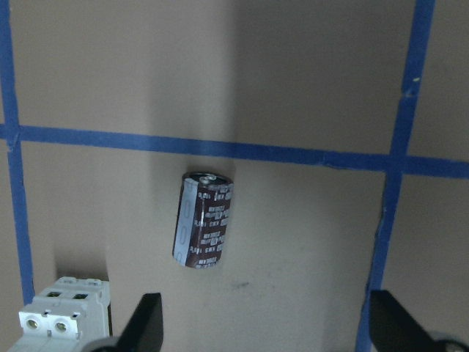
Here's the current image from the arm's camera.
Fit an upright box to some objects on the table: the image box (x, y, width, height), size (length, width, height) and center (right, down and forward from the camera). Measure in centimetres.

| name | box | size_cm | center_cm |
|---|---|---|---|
| black cylindrical capacitor | [173, 172, 60, 96] | [5.1, 2.8, 3.0] | [-1.8, 2.4, 20.2] |

